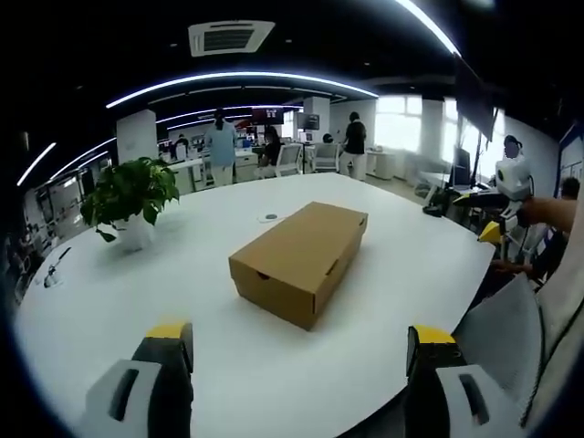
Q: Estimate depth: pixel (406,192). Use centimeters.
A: Roughly 341.7 centimeters.
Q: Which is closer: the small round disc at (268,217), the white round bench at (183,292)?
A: The white round bench.
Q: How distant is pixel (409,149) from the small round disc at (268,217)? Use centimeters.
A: The distance is about 465.5 centimeters.
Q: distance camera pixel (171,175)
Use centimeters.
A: That's 48.9 centimeters.
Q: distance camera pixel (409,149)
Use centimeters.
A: It's about 378.6 centimeters away.
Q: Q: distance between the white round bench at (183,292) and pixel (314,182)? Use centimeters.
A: It comes to 92.5 centimeters.
